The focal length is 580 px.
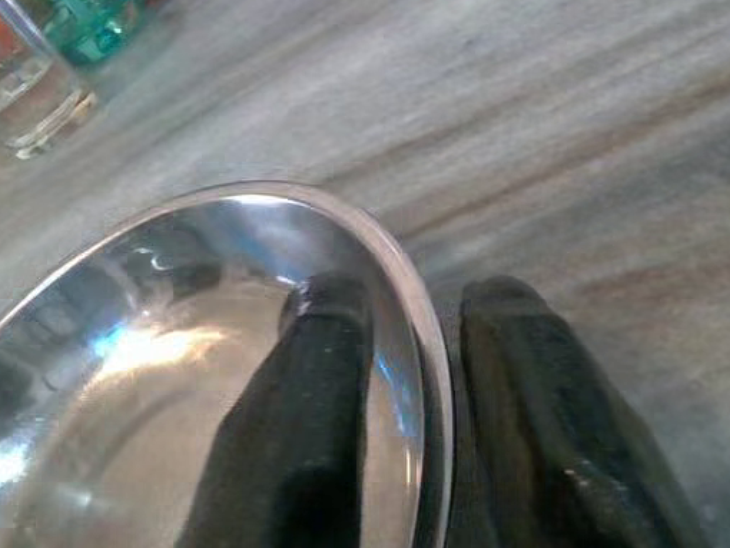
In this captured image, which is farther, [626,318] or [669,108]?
[669,108]

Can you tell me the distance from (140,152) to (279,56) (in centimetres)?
7.8

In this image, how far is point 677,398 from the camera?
95mm

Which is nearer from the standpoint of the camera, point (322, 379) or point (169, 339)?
point (322, 379)

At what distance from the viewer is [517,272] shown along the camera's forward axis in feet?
0.413

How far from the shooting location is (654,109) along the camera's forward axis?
135mm

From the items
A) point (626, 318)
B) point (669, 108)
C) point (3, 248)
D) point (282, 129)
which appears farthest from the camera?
point (3, 248)

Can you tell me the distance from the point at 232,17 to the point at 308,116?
140 millimetres

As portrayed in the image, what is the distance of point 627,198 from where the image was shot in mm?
124

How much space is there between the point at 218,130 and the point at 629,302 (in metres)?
0.182

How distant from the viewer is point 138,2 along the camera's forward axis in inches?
15.72

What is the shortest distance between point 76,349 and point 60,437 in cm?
2.6

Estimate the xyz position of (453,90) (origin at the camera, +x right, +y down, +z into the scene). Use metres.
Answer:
(0.027, -0.056, 0.177)

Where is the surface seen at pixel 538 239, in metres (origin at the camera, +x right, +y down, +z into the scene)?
(0.039, -0.008, 0.128)

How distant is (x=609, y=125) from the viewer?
0.138 meters

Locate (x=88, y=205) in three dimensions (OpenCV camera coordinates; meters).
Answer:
(-0.127, -0.032, 0.270)

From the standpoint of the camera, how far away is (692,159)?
0.399 ft

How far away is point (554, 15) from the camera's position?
0.577 ft

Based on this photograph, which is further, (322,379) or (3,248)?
(3,248)

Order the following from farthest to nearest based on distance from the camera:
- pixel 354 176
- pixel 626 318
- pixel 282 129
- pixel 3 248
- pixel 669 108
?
pixel 3 248 > pixel 282 129 > pixel 354 176 > pixel 669 108 > pixel 626 318

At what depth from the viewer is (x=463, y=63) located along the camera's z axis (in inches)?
7.22

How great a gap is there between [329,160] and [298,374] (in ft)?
0.403

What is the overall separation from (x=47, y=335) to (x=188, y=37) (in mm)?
207
